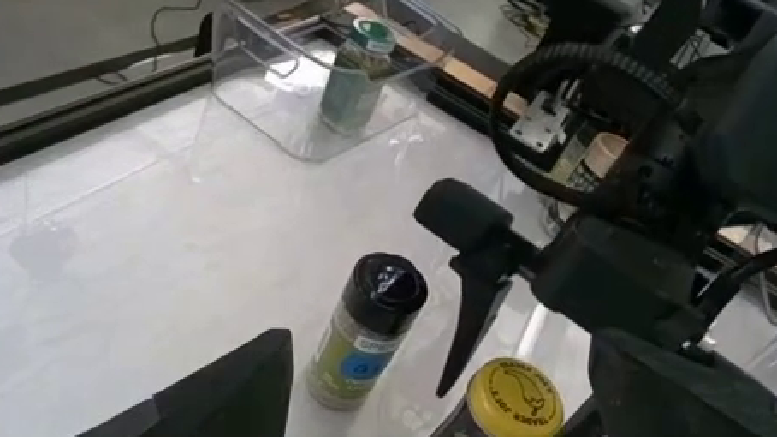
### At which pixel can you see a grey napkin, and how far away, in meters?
Not in frame.

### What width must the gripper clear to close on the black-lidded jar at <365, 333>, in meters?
0.041

